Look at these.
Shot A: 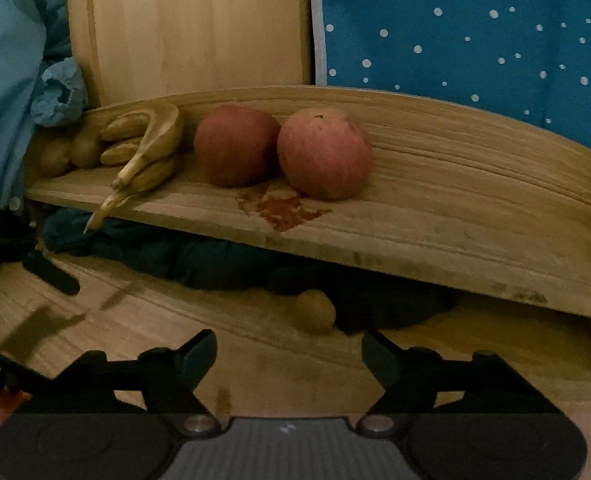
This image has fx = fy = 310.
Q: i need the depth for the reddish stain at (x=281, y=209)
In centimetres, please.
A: 19.8 cm
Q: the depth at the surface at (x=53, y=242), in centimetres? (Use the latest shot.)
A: 26.9 cm
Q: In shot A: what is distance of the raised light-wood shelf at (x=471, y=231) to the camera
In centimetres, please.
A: 17.2 cm
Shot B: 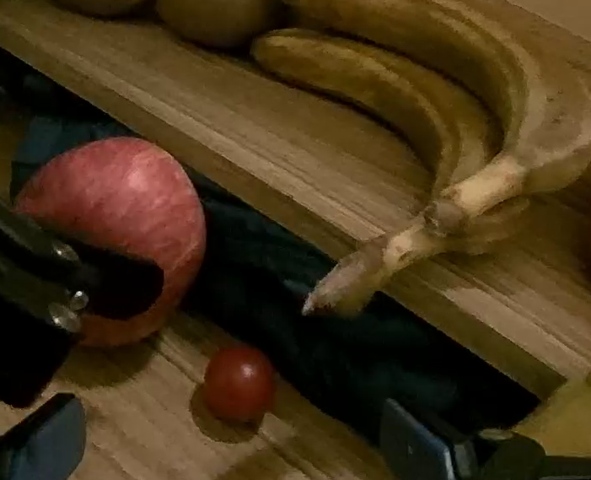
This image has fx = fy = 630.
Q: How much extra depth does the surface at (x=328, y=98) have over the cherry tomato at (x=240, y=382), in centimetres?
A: 6.6 cm
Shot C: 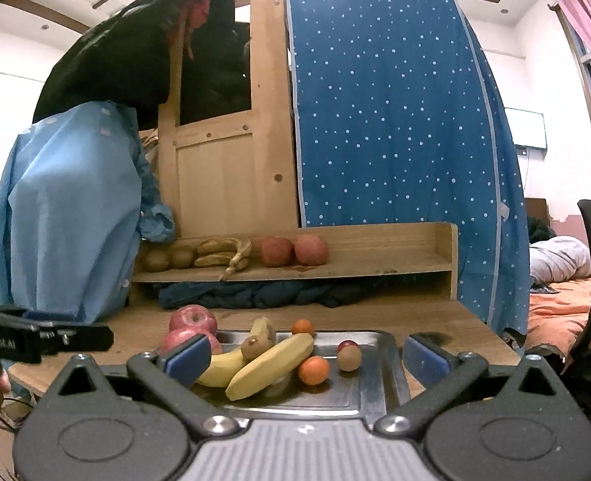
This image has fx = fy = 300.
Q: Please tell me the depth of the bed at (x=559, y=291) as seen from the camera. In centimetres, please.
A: 118.6 cm
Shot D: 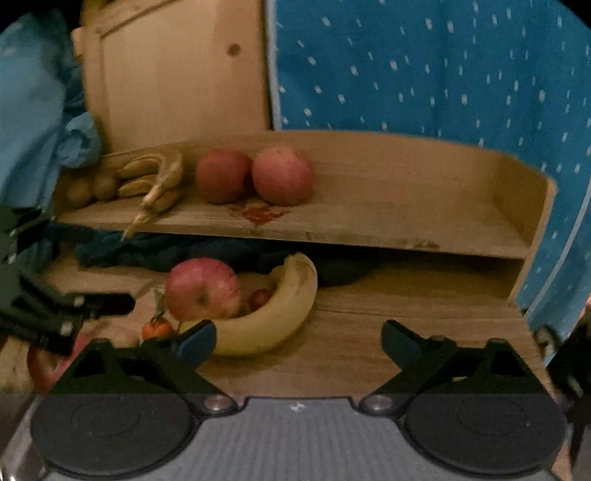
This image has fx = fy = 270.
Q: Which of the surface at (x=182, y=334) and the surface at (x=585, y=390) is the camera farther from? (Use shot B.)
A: the surface at (x=182, y=334)
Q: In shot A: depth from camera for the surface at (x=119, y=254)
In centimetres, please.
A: 25.2 cm
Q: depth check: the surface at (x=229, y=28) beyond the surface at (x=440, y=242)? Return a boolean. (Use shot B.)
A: true
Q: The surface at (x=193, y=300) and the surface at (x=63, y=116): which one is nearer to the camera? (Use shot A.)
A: the surface at (x=193, y=300)
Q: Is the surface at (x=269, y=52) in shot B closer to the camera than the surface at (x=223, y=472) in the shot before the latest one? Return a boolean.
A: false
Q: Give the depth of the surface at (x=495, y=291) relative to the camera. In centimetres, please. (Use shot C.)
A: 53.6 cm
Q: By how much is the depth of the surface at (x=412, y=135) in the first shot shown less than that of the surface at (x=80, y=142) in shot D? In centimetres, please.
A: 9.4 cm
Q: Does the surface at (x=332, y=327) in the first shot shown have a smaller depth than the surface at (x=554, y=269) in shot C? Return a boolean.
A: true
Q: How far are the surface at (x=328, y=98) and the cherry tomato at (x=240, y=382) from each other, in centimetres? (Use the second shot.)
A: 12.9 cm
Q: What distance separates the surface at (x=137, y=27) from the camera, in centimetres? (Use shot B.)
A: 28.3 cm
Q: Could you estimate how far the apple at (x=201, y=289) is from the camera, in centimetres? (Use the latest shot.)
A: 20.5 cm
